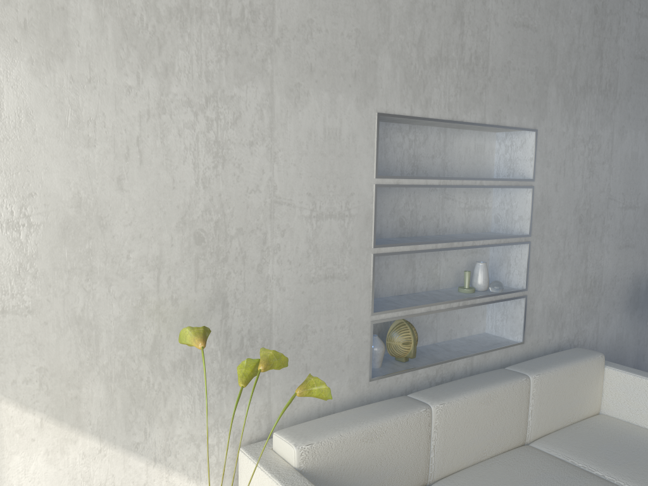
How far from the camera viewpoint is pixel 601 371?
8.52 ft

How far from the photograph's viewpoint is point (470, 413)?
6.82ft

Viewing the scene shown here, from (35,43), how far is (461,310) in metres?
2.05

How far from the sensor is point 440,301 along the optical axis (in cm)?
232

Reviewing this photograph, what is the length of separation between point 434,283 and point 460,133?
0.69 meters

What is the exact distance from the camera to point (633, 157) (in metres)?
3.01

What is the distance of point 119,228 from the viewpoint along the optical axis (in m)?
1.52

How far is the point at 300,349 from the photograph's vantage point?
1904 mm

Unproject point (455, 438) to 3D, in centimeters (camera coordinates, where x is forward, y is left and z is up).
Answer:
(205, -48, -71)

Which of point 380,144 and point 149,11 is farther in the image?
point 380,144

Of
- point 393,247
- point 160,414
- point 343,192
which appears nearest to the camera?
point 160,414

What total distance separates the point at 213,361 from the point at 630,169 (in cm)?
248

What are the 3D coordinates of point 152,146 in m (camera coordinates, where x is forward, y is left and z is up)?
(1.55, 0.47, 0.27)

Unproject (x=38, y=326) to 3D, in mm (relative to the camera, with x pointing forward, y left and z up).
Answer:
(1431, 727, -212)

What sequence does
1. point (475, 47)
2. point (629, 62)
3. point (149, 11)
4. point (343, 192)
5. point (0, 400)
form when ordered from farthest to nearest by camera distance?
point (629, 62), point (475, 47), point (343, 192), point (149, 11), point (0, 400)

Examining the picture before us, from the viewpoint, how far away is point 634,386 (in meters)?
2.52

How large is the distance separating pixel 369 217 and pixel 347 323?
1.27ft

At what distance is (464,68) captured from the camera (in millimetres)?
2208

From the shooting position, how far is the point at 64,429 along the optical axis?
4.90 ft

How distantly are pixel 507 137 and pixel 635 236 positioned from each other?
1095mm

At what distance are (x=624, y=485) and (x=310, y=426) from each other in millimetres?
1179

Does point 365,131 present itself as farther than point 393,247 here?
No
